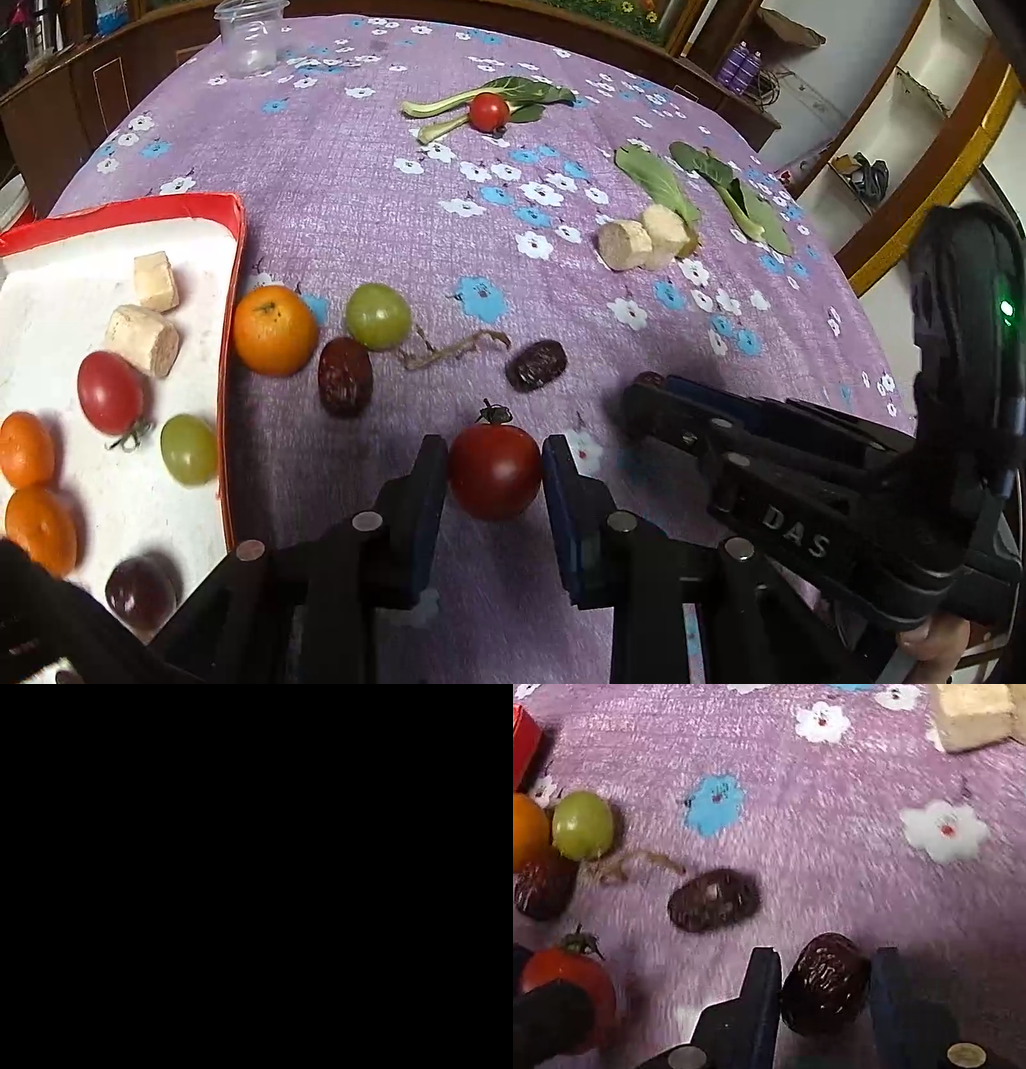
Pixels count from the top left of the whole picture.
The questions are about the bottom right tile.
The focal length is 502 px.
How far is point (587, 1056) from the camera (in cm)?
14.4
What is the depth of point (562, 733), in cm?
24.1
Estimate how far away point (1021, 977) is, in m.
0.125
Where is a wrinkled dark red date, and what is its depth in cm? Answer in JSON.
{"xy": [825, 985], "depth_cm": 11.8}
